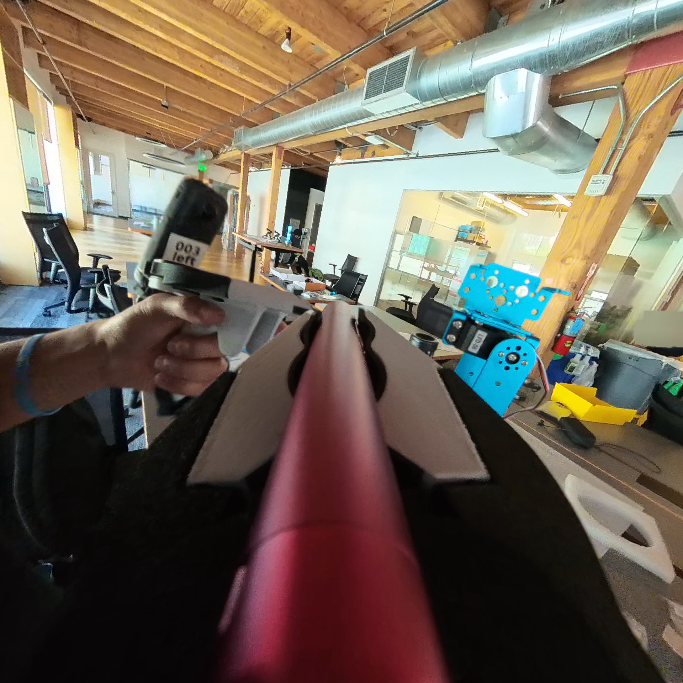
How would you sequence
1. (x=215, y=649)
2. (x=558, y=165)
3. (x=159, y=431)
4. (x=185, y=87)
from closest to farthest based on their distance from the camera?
(x=215, y=649) → (x=159, y=431) → (x=558, y=165) → (x=185, y=87)

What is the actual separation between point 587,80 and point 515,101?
1.539ft

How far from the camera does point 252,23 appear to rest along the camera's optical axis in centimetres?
338.3

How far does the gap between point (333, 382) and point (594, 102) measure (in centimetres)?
395.4

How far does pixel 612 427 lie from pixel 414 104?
127.15 inches

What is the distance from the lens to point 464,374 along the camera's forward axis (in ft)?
0.786

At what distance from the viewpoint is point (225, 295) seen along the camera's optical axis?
8.27 inches

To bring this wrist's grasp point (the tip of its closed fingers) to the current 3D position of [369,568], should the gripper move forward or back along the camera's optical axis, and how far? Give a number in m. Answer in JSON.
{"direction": "back", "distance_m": 0.106}

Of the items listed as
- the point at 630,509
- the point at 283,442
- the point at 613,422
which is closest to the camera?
the point at 283,442

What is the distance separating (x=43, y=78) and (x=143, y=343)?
24.719ft

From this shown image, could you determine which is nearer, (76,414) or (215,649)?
(215,649)

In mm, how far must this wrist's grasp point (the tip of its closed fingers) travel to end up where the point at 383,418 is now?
85

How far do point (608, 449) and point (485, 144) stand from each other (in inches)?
178.83

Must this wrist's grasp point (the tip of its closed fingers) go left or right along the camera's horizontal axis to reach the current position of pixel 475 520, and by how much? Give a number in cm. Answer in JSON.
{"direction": "right", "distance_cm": 2.7}

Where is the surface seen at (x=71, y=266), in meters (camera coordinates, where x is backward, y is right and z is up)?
(-2.373, -2.234, 0.623)

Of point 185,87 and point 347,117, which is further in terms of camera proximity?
point 185,87

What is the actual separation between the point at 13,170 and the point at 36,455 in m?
4.336

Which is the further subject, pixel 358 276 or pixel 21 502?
pixel 358 276

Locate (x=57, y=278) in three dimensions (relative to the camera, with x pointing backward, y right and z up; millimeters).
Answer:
(-2861, -2832, 627)

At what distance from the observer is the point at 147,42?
3.818m

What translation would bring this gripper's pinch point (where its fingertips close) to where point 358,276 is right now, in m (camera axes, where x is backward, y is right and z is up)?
(-3.644, 0.220, 0.850)

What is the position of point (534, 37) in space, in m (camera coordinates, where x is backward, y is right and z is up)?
(-1.914, 1.287, 2.033)

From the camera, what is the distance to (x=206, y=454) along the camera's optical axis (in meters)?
0.068

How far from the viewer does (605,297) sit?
3.198m

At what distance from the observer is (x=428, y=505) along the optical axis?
6.2cm

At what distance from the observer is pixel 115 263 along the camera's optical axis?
4.020 meters

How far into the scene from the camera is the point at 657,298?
456.5 cm
